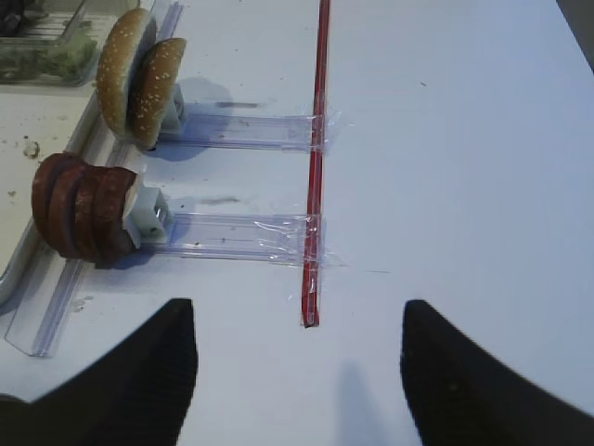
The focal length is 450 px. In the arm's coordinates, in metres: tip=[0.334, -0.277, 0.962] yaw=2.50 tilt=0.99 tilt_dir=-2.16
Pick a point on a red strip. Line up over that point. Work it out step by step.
Red strip: at (310, 311)
Where the gripper would land: (320, 438)
Offset right in the picture ~ -0.005 m
Offset up in the picture ~ 0.075 m
Picture right, in the arm's axes = (cos(yaw), sin(yaw)) = (cos(2.50), sin(2.50)) = (-0.801, 0.598)
Picture up, in the arm's axes = (-sin(yaw), cos(yaw)) = (-0.598, -0.801)
Move = offset right * picture right + offset up * picture up = -0.005 * (-0.801, 0.598) + 0.075 * (-0.598, -0.801) = (-0.041, -0.063) m
Goal = tip + move = (0.334, -0.277) + (-0.041, -0.063) = (0.293, -0.340) m
Distance to move = sqrt((-0.041)**2 + (-0.063)**2) = 0.075 m
Lined up to begin with (within 0.02 m)? 0.075 >= 0.02, so no
